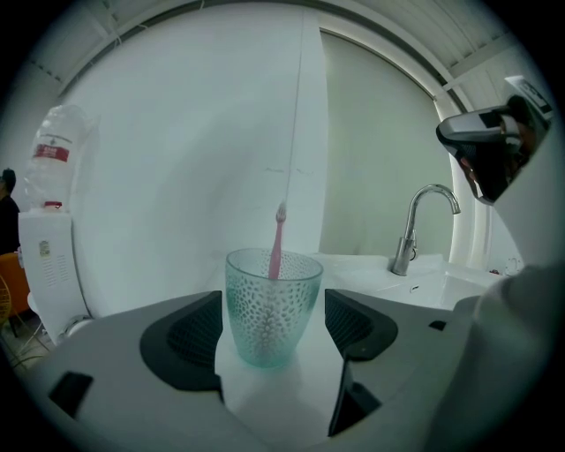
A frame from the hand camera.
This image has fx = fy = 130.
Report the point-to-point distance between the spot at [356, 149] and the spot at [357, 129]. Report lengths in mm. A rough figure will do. Approx. 118 mm
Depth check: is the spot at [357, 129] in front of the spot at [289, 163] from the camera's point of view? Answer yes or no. No
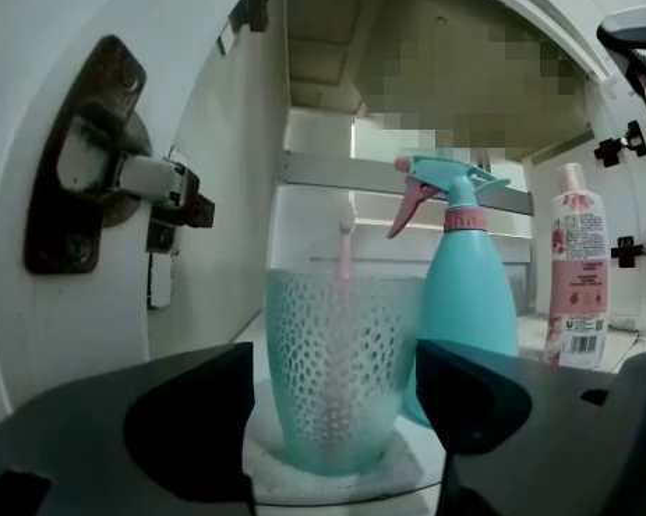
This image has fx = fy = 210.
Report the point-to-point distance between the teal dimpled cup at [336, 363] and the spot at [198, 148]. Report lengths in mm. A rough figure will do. Approx. 168 mm
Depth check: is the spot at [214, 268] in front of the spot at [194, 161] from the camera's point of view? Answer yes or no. No
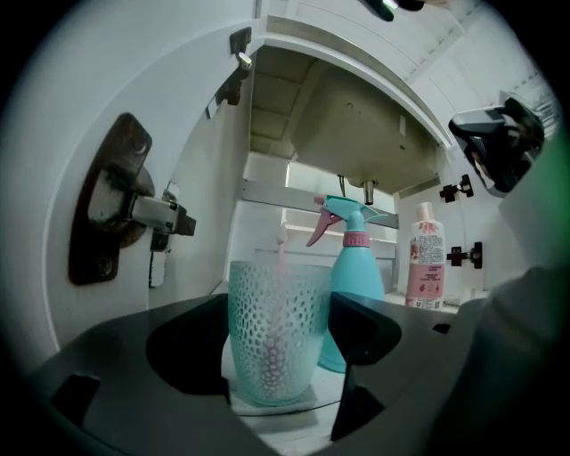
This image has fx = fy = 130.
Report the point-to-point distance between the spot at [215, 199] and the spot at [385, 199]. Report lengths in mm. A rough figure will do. Approx. 946 mm
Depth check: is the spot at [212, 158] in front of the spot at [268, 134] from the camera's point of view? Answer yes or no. Yes
